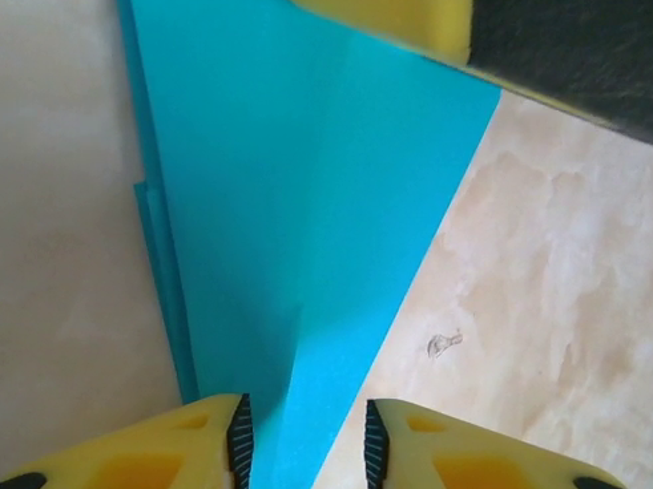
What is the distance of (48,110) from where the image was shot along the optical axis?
0.245 ft

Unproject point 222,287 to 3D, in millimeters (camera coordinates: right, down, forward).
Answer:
(-19, 8, 97)

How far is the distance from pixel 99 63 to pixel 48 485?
5.9 centimetres

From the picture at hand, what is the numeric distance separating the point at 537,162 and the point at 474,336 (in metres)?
0.06

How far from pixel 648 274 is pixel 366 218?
169 millimetres

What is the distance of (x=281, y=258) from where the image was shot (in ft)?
0.34

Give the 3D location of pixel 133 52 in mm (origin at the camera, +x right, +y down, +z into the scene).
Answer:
(-30, -30, 80)

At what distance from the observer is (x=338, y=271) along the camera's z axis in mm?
114

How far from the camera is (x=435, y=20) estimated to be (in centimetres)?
7.0

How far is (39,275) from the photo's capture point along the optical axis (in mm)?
78

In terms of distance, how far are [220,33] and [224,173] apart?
24 millimetres

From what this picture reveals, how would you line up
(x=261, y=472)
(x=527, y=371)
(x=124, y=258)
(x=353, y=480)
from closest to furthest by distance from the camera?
1. (x=124, y=258)
2. (x=261, y=472)
3. (x=353, y=480)
4. (x=527, y=371)

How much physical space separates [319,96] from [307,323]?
0.05 m

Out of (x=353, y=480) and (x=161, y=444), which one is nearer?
(x=161, y=444)

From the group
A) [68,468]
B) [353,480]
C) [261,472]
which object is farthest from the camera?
[353,480]

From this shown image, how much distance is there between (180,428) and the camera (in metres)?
0.08

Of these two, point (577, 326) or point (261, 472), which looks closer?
point (261, 472)

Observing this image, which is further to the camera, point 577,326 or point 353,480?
point 577,326

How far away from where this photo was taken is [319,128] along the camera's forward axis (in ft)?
0.34

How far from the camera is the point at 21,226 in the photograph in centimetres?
7.5

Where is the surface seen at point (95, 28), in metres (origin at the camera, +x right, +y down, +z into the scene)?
(-0.035, -0.033, 0.076)

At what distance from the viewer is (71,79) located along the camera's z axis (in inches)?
2.98
